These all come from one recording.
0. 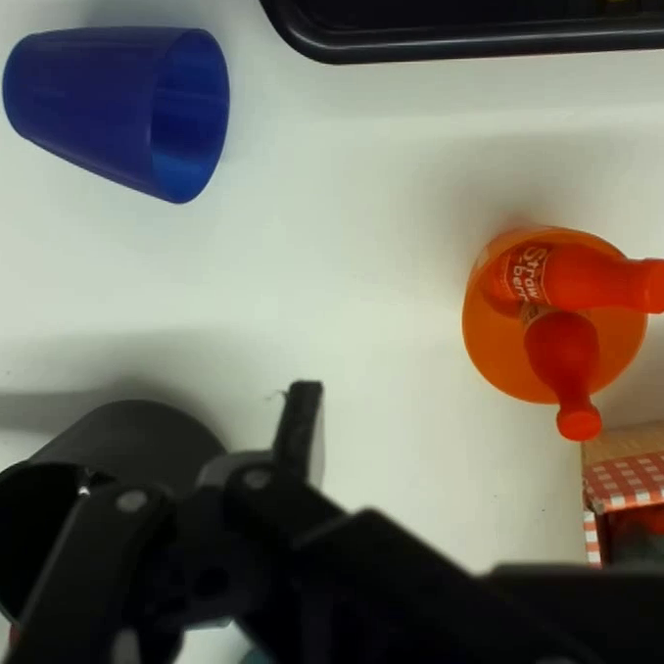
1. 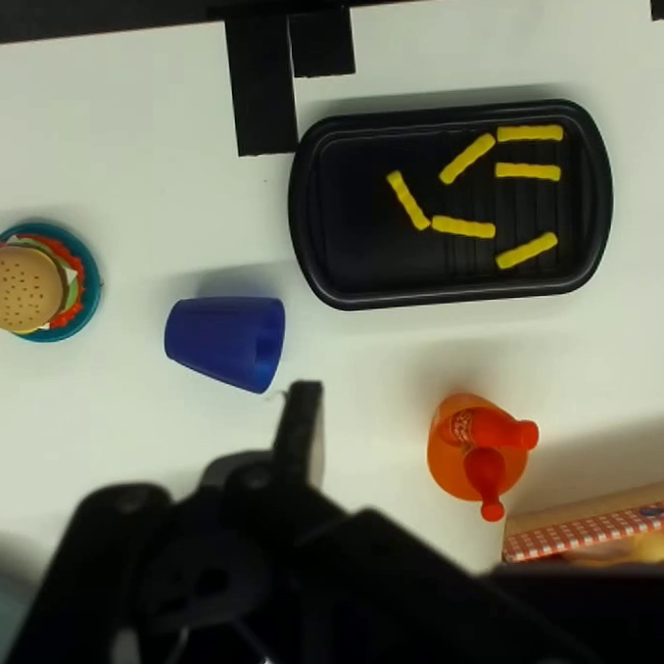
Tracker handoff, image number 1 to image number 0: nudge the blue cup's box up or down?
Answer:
up
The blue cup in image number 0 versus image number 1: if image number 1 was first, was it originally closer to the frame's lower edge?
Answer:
yes
